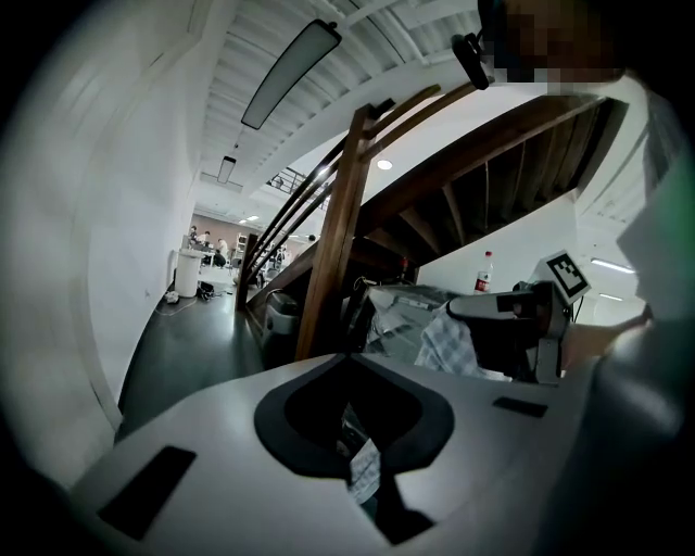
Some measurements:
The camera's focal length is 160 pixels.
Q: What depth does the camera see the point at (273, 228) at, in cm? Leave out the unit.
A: 185.1
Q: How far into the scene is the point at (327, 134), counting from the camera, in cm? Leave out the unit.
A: 134.9
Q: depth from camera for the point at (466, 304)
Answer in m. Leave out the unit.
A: 0.169
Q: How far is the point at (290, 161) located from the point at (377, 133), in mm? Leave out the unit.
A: 1520
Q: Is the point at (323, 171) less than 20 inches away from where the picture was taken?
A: no
